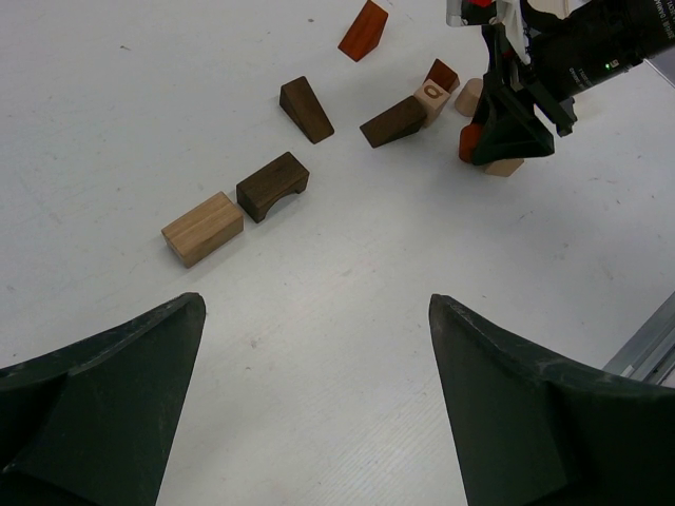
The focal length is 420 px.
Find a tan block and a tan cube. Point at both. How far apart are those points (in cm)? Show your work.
Tan block: at (432, 95), depth ≈ 43.1 cm
Tan cube: at (214, 221), depth ≈ 33.5 cm
Difference across the image ≈ 24.6 cm
Depth difference = 43.1 − 33.5 = 9.6 cm
Total distance = √(difference across the image² + depth difference²) = √(24.6² + 9.6²) = 26.4 cm
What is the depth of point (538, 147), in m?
0.369
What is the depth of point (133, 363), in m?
0.099
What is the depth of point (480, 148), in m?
0.396
